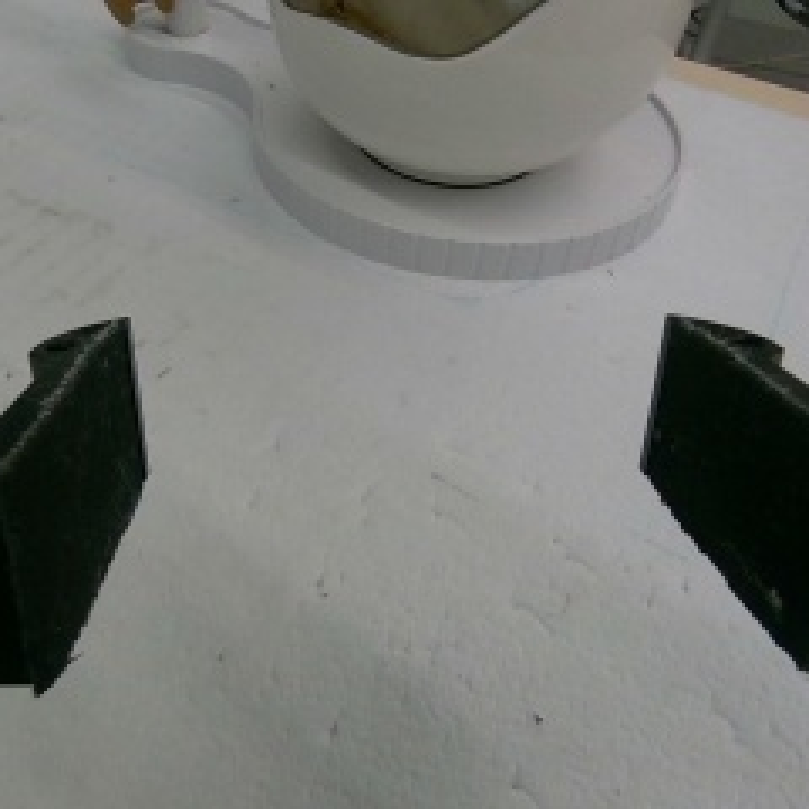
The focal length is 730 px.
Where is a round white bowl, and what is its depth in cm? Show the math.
Position in the image: (470, 119)
Edges: (305, 92), (648, 92)
Size in pixels = 648 - 305 = 343 px
Physical size ≈ 10.8 cm
Depth = focal length · physical size / size in pixels = 730 · 10.8 / 343 = 23.0 cm
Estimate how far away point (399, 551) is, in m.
0.179
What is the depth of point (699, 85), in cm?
35.7
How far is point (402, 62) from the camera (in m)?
0.203
